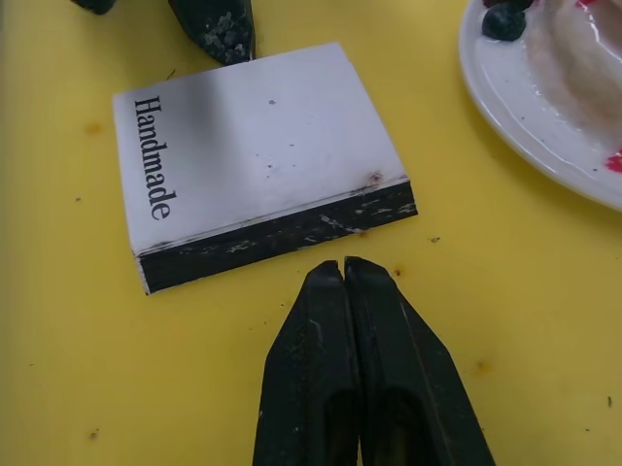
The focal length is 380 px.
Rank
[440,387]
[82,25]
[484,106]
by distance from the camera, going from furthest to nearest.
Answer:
[82,25] → [484,106] → [440,387]

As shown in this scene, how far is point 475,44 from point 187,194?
11.2 cm

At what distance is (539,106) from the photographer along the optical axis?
0.394 ft

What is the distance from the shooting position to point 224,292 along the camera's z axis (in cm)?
11.2

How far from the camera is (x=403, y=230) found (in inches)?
4.66

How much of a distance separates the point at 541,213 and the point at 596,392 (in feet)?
0.174

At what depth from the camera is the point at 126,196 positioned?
0.117 metres

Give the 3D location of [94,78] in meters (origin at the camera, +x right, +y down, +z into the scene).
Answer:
(-0.084, -0.059, 0.143)

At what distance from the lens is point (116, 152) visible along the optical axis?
0.130m

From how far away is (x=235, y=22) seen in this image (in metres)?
0.139

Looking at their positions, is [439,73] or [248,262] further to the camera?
[439,73]

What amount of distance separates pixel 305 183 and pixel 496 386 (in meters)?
0.078

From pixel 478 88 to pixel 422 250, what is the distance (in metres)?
0.060

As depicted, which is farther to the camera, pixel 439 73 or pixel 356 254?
pixel 439 73

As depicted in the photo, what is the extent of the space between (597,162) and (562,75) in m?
0.029

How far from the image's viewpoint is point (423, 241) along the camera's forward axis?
11.7 cm

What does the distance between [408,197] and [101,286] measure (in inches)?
3.81

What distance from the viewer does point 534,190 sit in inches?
4.87

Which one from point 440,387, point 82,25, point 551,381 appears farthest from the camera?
point 82,25

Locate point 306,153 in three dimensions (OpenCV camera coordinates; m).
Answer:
(-0.002, -0.025, 0.123)

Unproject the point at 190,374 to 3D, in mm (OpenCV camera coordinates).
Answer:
(-33, 38, 103)

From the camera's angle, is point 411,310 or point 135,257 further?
point 135,257

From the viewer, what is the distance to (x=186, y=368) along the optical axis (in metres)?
0.104
